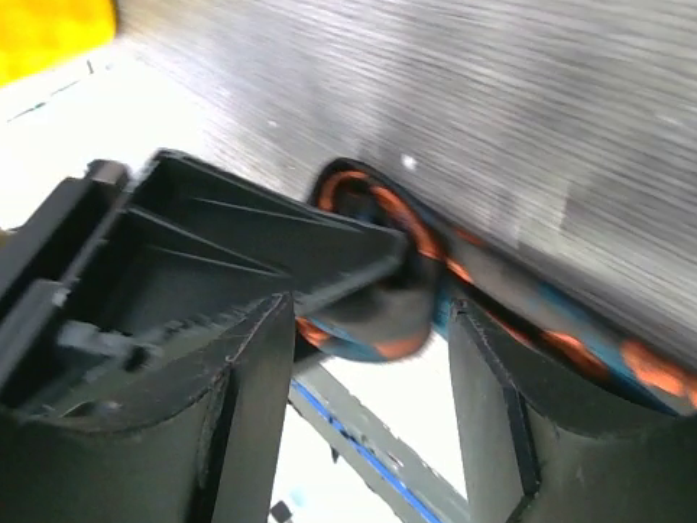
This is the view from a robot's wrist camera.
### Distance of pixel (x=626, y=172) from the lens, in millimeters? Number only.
116

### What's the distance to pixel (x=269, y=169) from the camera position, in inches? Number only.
10.0

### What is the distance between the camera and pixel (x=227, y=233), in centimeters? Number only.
17.6

